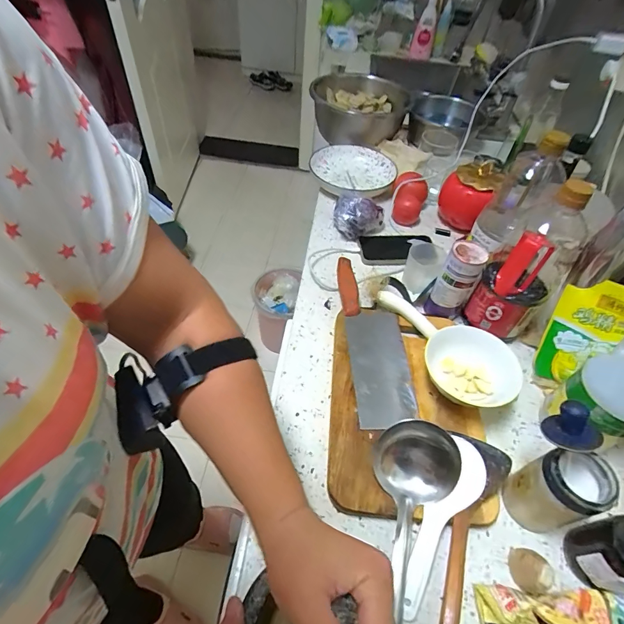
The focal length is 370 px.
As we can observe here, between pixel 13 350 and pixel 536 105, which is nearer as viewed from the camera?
pixel 13 350

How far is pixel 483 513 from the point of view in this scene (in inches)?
16.62

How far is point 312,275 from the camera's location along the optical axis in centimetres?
66.8

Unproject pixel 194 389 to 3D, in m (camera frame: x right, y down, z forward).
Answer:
(-0.092, 0.061, 0.290)

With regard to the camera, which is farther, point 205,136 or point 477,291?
point 205,136

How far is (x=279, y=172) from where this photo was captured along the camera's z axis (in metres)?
2.31

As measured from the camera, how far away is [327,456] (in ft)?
1.54

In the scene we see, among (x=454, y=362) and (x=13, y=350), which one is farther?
(x=454, y=362)

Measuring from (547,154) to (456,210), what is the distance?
0.23m

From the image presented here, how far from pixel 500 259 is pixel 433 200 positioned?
1.029ft

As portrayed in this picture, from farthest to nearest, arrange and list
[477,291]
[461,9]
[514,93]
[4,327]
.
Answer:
[461,9]
[514,93]
[477,291]
[4,327]

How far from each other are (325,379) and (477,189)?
48.9 centimetres

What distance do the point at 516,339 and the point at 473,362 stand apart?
15.8 cm

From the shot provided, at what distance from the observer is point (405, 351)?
548 millimetres

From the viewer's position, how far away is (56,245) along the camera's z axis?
206 mm

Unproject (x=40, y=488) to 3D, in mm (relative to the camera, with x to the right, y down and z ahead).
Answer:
(-147, 96, 201)

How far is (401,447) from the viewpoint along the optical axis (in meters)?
0.41

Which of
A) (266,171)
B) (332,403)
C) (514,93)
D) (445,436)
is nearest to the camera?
(445,436)

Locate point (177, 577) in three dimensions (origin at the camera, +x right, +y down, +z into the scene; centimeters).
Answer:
(-36.1, 71.0, 99.1)

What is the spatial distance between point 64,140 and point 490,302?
21.66 inches

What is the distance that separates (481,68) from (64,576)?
55.82 inches

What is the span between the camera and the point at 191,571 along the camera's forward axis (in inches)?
39.36

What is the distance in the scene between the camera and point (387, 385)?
0.52 metres
